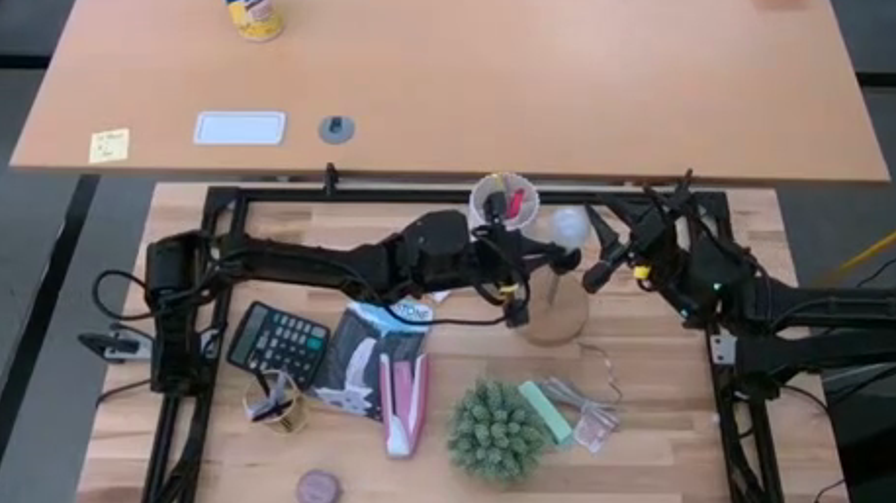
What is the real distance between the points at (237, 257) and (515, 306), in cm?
34.4
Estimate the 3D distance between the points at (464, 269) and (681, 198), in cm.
29.6
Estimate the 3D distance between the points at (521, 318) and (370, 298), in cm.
19.6
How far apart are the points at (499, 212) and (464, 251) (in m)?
0.070
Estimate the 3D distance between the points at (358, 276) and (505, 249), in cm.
18.4
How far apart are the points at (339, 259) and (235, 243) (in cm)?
12.4
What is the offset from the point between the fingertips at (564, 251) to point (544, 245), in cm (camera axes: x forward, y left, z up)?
-1.5, 2.9, 0.7
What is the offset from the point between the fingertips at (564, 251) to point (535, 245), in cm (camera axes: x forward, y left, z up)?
-2.1, 4.3, 0.6
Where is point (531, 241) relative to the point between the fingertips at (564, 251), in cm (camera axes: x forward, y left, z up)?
-2.2, 4.8, 1.2
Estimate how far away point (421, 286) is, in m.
0.810
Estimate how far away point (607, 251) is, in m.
0.821
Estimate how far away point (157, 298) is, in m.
0.703
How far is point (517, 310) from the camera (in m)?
0.808
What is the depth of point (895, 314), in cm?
71.3
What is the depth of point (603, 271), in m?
0.799
